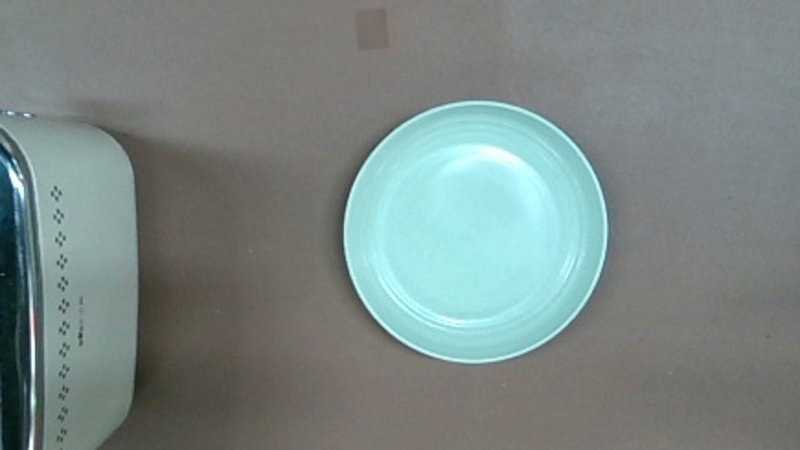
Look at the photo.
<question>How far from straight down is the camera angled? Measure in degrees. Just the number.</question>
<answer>6</answer>
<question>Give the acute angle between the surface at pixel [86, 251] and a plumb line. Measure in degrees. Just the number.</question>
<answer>1</answer>
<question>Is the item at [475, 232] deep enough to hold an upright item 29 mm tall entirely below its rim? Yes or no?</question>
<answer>No</answer>
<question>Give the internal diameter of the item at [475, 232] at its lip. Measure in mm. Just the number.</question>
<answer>185</answer>
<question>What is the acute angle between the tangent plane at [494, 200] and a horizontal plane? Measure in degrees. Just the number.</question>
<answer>1</answer>
